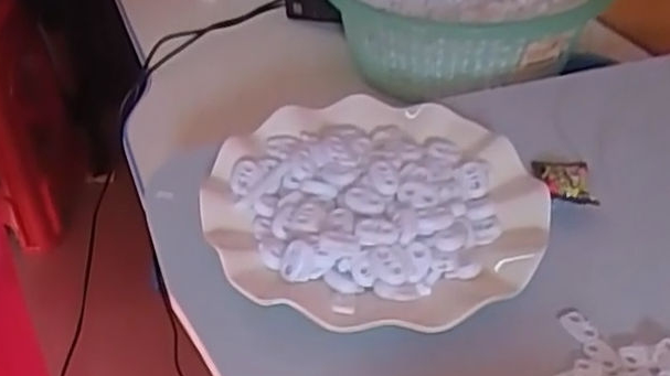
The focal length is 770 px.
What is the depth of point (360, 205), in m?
0.40
